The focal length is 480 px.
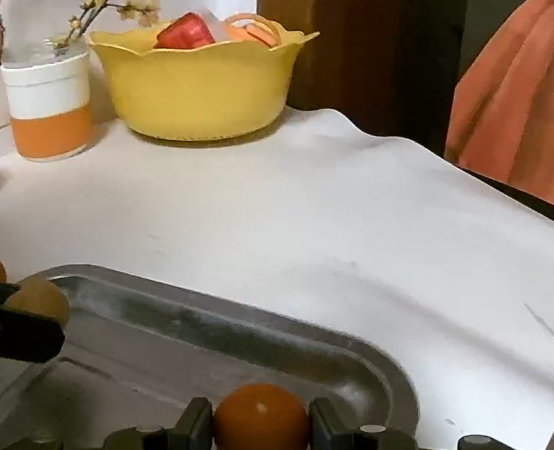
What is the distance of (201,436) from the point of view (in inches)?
4.48

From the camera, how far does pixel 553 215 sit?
618 millimetres

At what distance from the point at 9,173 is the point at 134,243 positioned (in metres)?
0.19

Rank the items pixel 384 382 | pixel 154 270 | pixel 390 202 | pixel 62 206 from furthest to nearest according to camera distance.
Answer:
pixel 390 202, pixel 62 206, pixel 154 270, pixel 384 382

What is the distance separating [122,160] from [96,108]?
0.353 feet

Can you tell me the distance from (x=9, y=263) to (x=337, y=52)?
0.45m

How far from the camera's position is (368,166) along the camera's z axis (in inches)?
16.58

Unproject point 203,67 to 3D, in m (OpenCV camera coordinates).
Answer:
(-0.058, -0.128, 0.372)

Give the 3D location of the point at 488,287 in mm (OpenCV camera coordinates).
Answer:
(130, 35, 274)

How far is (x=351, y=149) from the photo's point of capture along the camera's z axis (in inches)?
17.93

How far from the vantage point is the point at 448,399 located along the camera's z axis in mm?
187

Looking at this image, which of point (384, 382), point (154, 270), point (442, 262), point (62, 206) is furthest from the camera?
point (62, 206)

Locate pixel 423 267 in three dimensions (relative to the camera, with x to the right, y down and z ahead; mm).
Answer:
(90, 25, 287)

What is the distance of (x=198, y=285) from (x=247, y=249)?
4.7 cm

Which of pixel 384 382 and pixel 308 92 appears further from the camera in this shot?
pixel 308 92

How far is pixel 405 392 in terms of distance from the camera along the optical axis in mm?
176

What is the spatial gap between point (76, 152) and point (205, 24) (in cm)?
16.7

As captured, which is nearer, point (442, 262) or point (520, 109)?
point (442, 262)

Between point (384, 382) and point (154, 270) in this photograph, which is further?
point (154, 270)

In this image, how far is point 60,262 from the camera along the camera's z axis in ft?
0.89

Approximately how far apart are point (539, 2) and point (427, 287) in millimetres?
496

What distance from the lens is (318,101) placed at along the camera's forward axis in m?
0.57

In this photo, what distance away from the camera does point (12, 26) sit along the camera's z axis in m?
0.38
